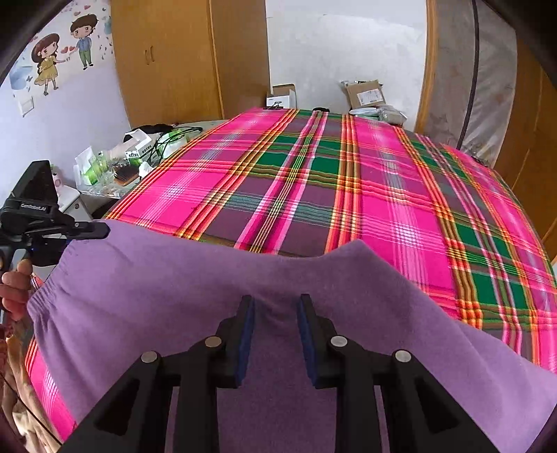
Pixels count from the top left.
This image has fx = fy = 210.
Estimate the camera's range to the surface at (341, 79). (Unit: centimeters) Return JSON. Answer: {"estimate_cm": 95}
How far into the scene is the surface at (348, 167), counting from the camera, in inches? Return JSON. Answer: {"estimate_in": 11}
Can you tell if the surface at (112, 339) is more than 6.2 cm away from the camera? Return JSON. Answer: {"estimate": true}
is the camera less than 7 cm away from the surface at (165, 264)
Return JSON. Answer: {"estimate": false}
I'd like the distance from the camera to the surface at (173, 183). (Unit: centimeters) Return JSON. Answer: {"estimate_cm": 27}
